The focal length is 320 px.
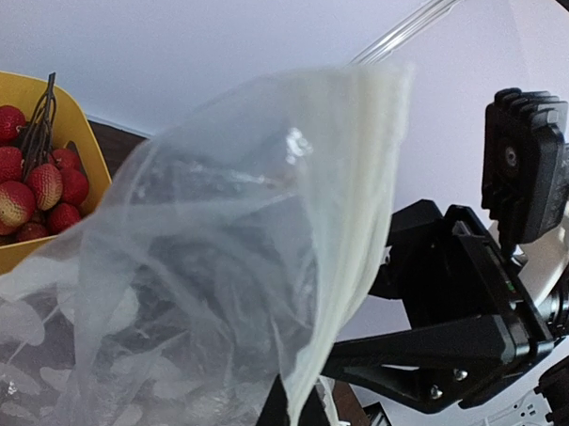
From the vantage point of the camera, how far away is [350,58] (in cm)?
71.7

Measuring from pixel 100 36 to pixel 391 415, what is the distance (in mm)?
937

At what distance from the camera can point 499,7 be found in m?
0.545

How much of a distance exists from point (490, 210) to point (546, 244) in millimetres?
37

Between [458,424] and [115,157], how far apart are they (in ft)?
2.848

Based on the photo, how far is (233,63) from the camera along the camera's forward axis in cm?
57.8

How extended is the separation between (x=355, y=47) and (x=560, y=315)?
2.396 feet

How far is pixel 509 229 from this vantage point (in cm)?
10.1

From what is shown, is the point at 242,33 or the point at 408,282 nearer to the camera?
the point at 408,282

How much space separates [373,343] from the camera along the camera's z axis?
0.107 m

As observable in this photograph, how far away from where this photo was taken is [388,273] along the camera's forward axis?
17.2cm

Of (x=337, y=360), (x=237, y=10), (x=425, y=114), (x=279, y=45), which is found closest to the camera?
(x=337, y=360)

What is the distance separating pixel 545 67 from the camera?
0.491 metres

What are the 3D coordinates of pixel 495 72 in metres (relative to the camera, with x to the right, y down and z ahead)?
(0.477, -0.324, 0.563)

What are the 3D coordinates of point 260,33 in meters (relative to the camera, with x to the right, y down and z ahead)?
(-0.048, -0.347, 0.544)

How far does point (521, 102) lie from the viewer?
0.079 m

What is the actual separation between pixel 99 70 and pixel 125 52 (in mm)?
54

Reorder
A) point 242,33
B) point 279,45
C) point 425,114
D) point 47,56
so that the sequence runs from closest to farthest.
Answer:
point 47,56 → point 242,33 → point 279,45 → point 425,114

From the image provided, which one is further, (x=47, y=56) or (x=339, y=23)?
(x=339, y=23)

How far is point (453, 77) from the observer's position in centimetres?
61.8

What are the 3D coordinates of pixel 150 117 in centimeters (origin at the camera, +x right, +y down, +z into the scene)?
(-26.8, -19.4, 57.9)

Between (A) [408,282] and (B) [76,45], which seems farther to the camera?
(B) [76,45]

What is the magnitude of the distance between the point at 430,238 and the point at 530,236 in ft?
0.212
